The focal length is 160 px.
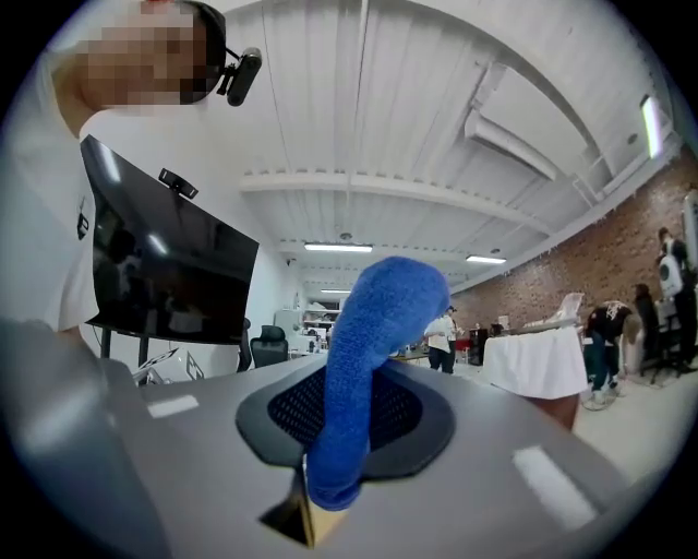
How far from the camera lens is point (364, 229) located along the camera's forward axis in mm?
2896

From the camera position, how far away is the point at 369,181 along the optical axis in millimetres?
1803

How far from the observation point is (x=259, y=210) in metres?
2.37

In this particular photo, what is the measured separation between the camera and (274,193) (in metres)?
2.08

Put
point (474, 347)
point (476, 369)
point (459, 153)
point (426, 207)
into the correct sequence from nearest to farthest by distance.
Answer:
point (459, 153), point (426, 207), point (476, 369), point (474, 347)

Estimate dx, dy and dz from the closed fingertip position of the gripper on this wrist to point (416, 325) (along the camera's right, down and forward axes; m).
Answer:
(0.043, -0.025, -0.022)

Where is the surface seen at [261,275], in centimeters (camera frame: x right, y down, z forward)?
(-152.1, 0.3, 262.9)

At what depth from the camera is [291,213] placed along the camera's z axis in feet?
8.24

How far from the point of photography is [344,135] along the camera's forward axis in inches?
53.37

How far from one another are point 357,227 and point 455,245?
2.13m

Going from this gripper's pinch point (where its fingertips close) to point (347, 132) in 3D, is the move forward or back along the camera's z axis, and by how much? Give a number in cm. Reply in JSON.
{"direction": "forward", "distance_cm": 121.5}

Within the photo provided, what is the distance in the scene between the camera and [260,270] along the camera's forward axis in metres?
2.59

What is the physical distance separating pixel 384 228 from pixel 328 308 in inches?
104.98

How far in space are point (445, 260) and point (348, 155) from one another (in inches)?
123.53

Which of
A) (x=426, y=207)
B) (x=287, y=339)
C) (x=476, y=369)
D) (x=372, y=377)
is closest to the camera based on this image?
(x=372, y=377)

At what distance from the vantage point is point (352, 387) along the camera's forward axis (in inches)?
3.03

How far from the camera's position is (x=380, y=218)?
8.435 feet

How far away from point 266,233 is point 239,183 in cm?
115.0

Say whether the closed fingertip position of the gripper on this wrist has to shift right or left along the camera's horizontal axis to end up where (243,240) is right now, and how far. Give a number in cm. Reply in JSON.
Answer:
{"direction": "left", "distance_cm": 69.4}

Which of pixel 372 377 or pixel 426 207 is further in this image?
pixel 426 207

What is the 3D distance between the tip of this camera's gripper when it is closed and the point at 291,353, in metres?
2.79

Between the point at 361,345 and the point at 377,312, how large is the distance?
19 millimetres

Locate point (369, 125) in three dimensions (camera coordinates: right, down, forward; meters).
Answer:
(0.184, -1.426, 1.233)

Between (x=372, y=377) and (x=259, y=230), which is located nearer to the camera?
(x=372, y=377)

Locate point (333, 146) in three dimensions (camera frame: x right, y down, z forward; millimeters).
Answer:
(-175, -1357, 1474)

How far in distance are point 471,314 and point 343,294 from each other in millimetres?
3917

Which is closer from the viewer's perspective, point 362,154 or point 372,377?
point 372,377
